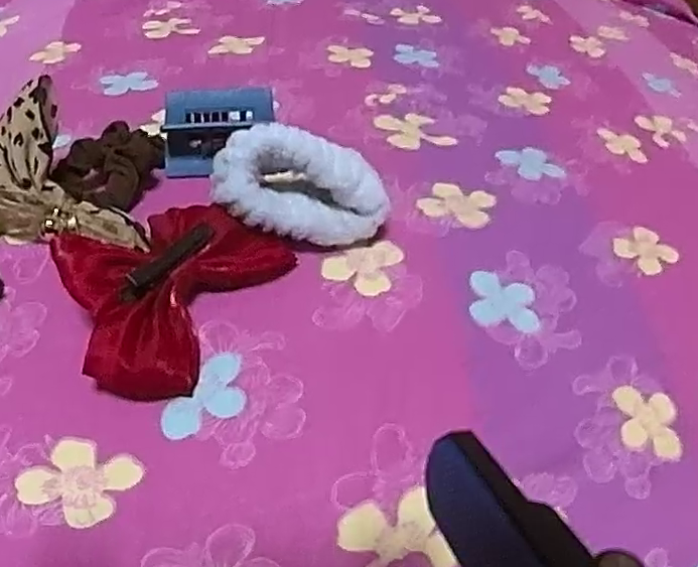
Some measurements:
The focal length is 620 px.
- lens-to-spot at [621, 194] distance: 14 inches
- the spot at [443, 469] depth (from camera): 4 inches
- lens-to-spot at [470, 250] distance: 12 inches
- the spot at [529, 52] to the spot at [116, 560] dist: 19 inches
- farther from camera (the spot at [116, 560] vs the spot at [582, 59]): the spot at [582, 59]
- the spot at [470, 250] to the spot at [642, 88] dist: 12 inches
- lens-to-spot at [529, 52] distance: 19 inches
